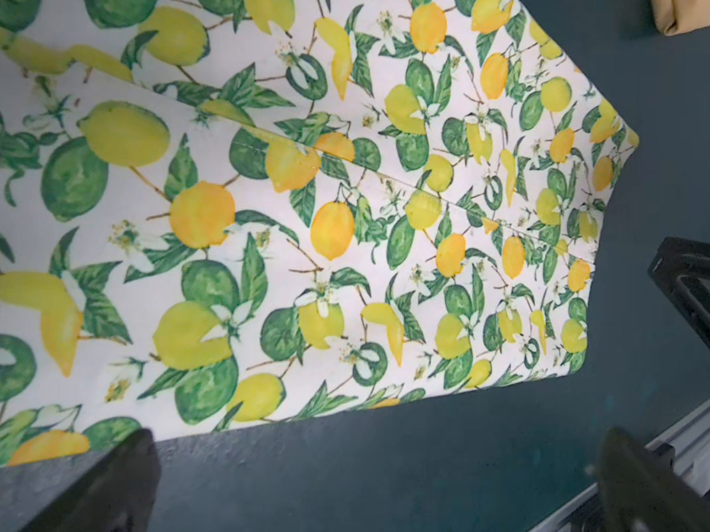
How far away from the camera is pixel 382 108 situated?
20.7 cm

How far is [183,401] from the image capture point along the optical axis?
18.0 cm

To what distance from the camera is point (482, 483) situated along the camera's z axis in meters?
0.306

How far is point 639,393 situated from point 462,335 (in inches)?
10.80

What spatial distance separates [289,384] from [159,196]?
0.305 ft

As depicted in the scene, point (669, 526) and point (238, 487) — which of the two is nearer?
point (669, 526)

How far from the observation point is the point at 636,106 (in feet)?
1.134

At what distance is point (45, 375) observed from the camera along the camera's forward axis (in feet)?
0.502

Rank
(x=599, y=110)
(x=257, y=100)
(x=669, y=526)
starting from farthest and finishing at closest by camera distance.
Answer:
(x=599, y=110), (x=257, y=100), (x=669, y=526)

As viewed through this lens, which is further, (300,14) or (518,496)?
(518,496)

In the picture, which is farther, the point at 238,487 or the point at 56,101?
the point at 238,487

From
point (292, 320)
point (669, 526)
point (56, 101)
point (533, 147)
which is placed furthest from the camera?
point (533, 147)

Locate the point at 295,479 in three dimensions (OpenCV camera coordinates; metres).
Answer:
(-0.026, 0.089, 0.220)

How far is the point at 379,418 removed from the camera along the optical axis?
24.3cm

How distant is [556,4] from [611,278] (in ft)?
0.684

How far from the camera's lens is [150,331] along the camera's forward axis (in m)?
0.168

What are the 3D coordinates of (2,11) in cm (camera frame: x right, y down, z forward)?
(-10.3, -7.0, 12.8)

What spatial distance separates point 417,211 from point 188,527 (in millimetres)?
160

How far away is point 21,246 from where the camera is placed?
0.142 m

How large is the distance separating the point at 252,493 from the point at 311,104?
0.159 meters

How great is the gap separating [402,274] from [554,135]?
0.148m

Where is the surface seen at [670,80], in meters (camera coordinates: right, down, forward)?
(0.286, -0.157, 0.375)

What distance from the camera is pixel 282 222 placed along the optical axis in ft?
0.616
